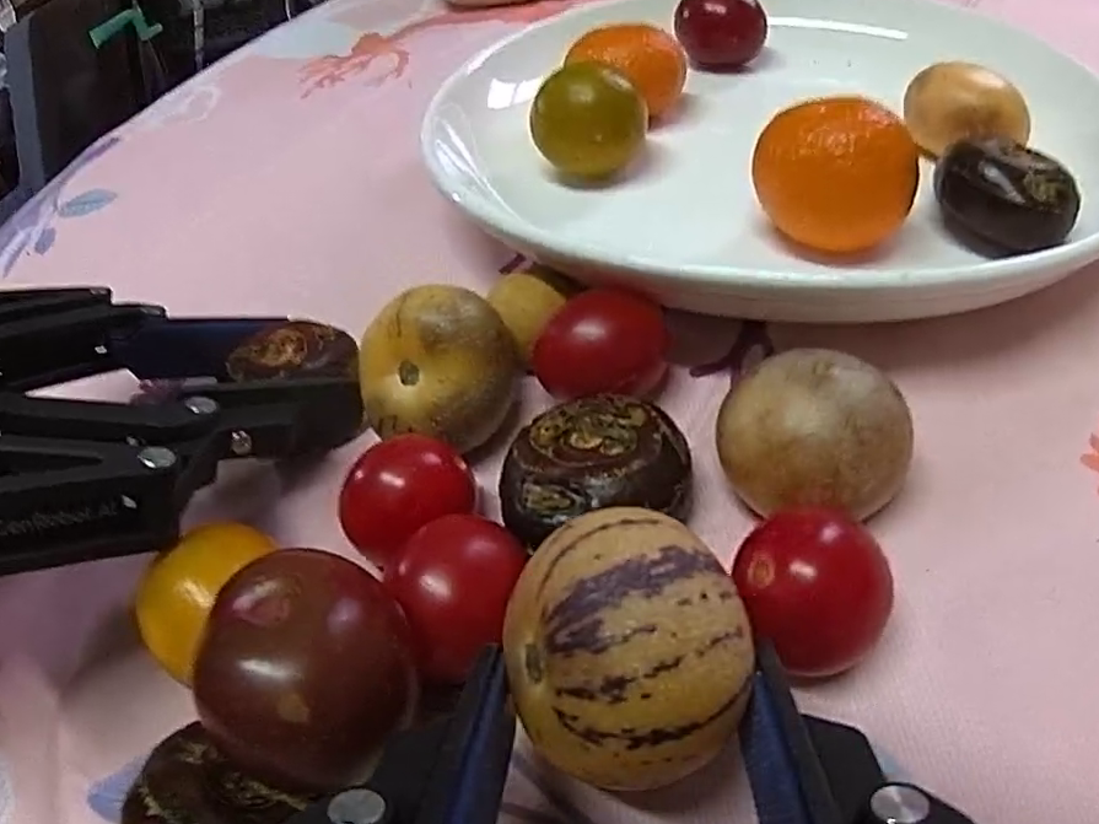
If I'm looking into the lens and want the small red tomato near [814, 579] moved next to the striped pale melon-like fruit near [630, 661], do I move it to my right or left?
right
If you stood facing the lens, would the striped pale melon-like fruit near [630, 661] be on your right compared to the small red tomato near [814, 579]?
yes
Which way in the image would the dark red tomato near [398, 484] need to slide to cover the orange near [835, 167], left or right?
right
If a level laser beam moves downward across the image from its top, which of the dark red tomato near [398, 484] or the orange near [835, 167] does it cross first?
the orange
If depth is the z coordinate along the optical axis, pointing away from the lens, is the depth of the striped pale melon-like fruit near [630, 661] higher than that of the dark red tomato near [398, 484]?
no
